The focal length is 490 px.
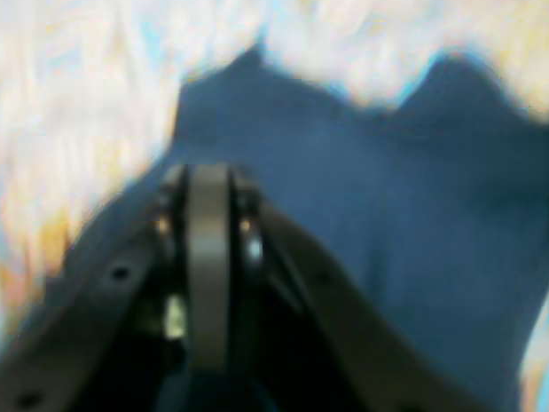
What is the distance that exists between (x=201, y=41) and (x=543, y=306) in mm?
201

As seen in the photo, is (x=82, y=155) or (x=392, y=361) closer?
(x=392, y=361)

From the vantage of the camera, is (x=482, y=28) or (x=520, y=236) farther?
(x=482, y=28)

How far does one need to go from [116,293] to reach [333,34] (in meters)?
0.225

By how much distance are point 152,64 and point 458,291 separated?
179mm

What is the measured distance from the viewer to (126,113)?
23.4cm

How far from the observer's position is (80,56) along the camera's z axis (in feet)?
0.818

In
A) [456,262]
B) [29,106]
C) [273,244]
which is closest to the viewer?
[273,244]

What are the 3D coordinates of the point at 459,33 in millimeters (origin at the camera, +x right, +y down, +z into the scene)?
(95, -90, 272)

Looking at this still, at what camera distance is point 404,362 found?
6.7cm

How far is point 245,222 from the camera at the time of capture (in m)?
0.098

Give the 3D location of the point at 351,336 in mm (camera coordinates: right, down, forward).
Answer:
(11, 19, 71)

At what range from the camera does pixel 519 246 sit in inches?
7.97

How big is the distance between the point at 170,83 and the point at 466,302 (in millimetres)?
167

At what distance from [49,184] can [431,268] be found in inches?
6.57

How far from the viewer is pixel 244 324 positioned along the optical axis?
0.097 meters

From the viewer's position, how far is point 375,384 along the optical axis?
0.062 m

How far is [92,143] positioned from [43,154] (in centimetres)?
2.3

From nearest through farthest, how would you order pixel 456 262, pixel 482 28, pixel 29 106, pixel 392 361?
pixel 392 361, pixel 456 262, pixel 29 106, pixel 482 28

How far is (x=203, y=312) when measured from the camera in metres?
0.093

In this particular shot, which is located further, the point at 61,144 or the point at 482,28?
the point at 482,28

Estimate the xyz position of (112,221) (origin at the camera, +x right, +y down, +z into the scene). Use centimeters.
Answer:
(-7.1, 0.7, 20.4)

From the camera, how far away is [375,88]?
0.252 metres
